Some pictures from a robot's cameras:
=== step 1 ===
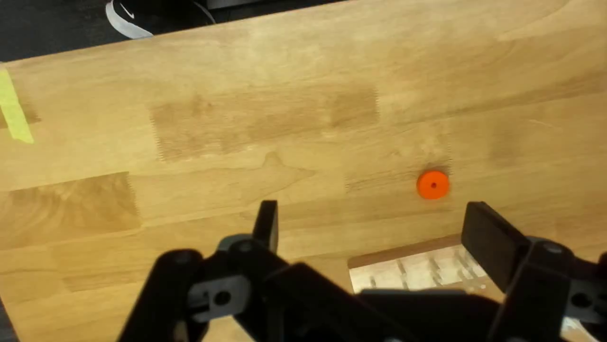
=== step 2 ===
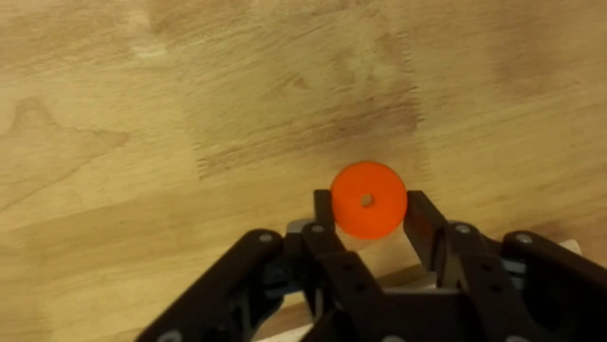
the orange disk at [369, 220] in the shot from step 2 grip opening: 0.034 meters.
